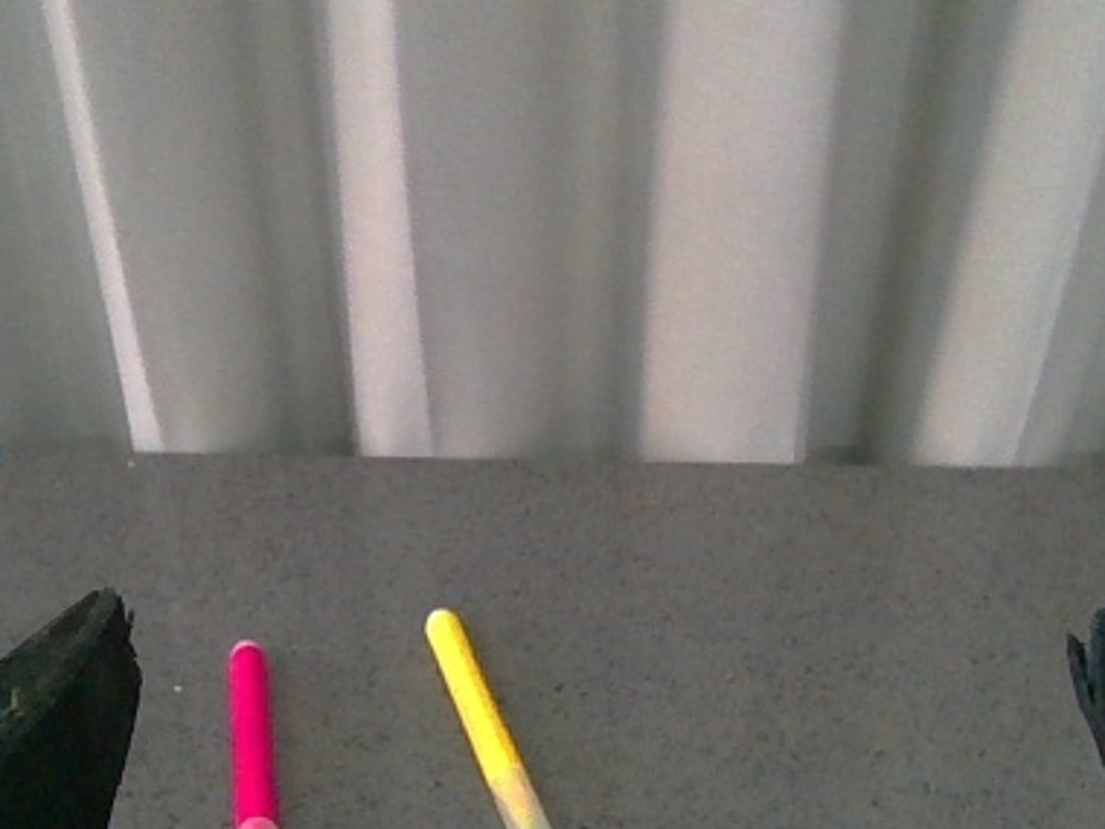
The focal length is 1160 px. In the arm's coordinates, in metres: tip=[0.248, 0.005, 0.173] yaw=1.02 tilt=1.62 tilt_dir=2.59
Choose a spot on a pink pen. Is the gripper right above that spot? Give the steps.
Pink pen: at (254, 778)
Going straight down, the gripper lands: below the image
Error right in the image ≈ -0.107 m
Error up in the image ≈ 0.244 m
Image right, in the arm's axes = (cos(yaw), sin(yaw)) = (cos(1.02), sin(1.02)) = (0.523, 0.852)
Image up, in the arm's axes = (-sin(yaw), cos(yaw)) = (-0.852, 0.523)
Move = error right × image right + error up × image up = -0.107 × (0.523, 0.852) + 0.244 × (-0.852, 0.523) = (-0.264, 0.036) m
New position = tip + move = (0.248, 0.005) + (-0.264, 0.036) = (-0.016, 0.041) m
Length of the move = √((-0.264)² + 0.036²) = 0.266 m
Lined up (within 0.02 m)? 0.266 ≥ 0.02, so no
